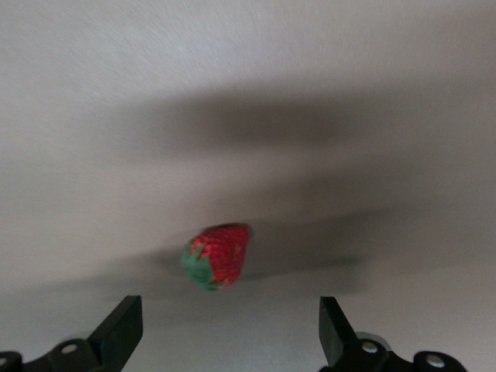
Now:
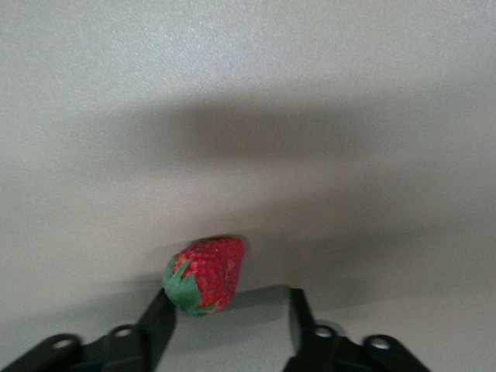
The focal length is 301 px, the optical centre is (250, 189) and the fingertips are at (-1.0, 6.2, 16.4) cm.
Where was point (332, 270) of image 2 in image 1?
[326, 250]
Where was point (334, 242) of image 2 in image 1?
[328, 223]
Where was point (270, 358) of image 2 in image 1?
[269, 330]
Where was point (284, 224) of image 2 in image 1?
[284, 208]
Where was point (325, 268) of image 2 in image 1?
[320, 248]
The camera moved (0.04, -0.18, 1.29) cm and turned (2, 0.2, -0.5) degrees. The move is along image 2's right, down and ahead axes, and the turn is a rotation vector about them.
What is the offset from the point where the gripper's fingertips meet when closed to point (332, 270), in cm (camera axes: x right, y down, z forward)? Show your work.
In image 1: (326, 250)
Lens distortion: small
With the camera's turn undone = (326, 250) rotated by (-2, -0.2, 0.5) degrees = (325, 262)
Disparity in y = 262 - 270 = -8 px, too small to triangulate
Depth by eye ≈ 15.4 cm
Right of the camera = (x - centre x) · depth / focal length = (332 - 250) · 15.4 / 301 = 4.2 cm
Down from the camera = (y - centre y) · depth / focal length = (270 - 189) · 15.4 / 301 = 4.1 cm
From the fingertips = (right, down, depth) - fingertips = (4.2, 4.1, 15.4) - (-1.0, 6.2, 16.4) = (5.2, -2.1, -1.0) cm
Would the fingertips close on that exact spot? no
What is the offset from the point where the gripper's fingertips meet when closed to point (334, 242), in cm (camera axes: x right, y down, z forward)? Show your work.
In image 1: (328, 223)
Lens distortion: small
With the camera's turn undone = (328, 223) rotated by (-2, -0.2, 0.5) degrees = (327, 234)
Disparity in y = 234 - 242 = -8 px, too small to triangulate
Depth by eye ≈ 14.9 cm
Right of the camera = (x - centre x) · depth / focal length = (334 - 250) · 14.9 / 301 = 4.2 cm
Down from the camera = (y - centre y) · depth / focal length = (242 - 189) · 14.9 / 301 = 2.6 cm
From the fingertips = (right, down, depth) - fingertips = (4.2, 2.6, 14.9) - (-1.0, 6.2, 16.4) = (5.2, -3.6, -1.5) cm
Would the fingertips close on that exact spot? no
